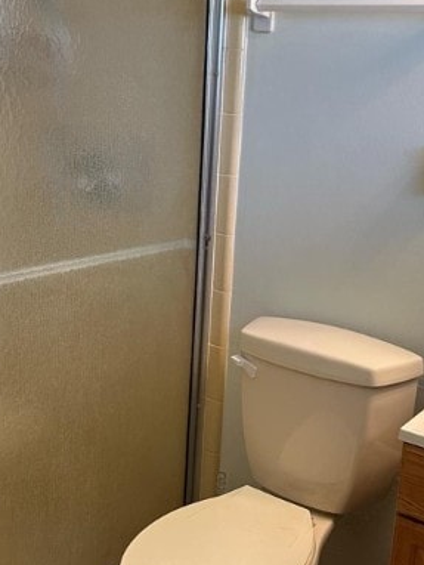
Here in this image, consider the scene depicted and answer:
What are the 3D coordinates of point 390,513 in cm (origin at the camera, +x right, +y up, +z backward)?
(44, -57, -201)

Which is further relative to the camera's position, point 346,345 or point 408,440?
point 346,345

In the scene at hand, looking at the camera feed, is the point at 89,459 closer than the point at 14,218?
No

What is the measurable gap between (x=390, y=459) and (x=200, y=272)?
72cm

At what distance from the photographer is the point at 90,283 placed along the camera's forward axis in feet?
6.39

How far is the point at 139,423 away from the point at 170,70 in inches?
35.8

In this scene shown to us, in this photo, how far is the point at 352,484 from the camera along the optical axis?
6.06 feet

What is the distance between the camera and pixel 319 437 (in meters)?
1.85

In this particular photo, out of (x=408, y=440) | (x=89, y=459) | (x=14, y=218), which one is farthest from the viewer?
(x=89, y=459)

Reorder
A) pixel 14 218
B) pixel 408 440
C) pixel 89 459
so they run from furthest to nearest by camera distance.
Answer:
pixel 89 459, pixel 14 218, pixel 408 440

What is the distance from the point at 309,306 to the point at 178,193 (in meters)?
0.45

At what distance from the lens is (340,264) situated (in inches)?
78.9

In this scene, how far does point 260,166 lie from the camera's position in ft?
6.91

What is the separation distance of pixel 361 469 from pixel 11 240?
35.9 inches

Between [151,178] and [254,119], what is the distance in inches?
12.2

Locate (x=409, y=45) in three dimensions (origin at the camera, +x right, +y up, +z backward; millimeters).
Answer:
(447, 536, -1810)

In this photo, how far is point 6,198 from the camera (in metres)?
1.70

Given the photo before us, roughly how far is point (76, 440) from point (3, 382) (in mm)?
295

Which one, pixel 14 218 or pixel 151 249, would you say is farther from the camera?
pixel 151 249

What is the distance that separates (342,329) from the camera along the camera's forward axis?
6.54 feet

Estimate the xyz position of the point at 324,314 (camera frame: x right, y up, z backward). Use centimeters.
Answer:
(28, -8, -205)

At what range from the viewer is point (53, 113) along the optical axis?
177 centimetres

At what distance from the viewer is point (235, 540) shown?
5.73ft
